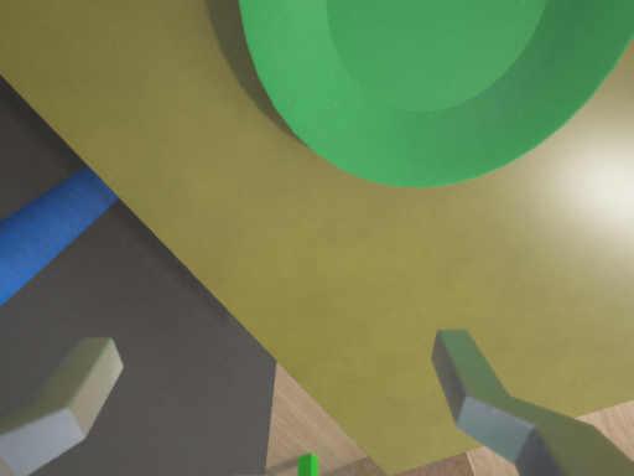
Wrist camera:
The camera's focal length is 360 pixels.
<question>Measure the spot at pixel (310, 301) to the spot at pixel (514, 61), straight line.
(A) 39.7 centimetres
(B) 25.6 centimetres</question>
<answer>B</answer>
<question>At what distance from the camera does the spot at pixel (0, 29) appear?
(A) 23.7 centimetres
(B) 41.6 centimetres
(C) 127.8 centimetres
(D) 72.9 centimetres</question>
<answer>A</answer>
<question>If I'm looking through this camera, how far away is the spot at pixel (310, 301)?
(A) 66.1 centimetres
(B) 35.8 centimetres</question>
<answer>B</answer>
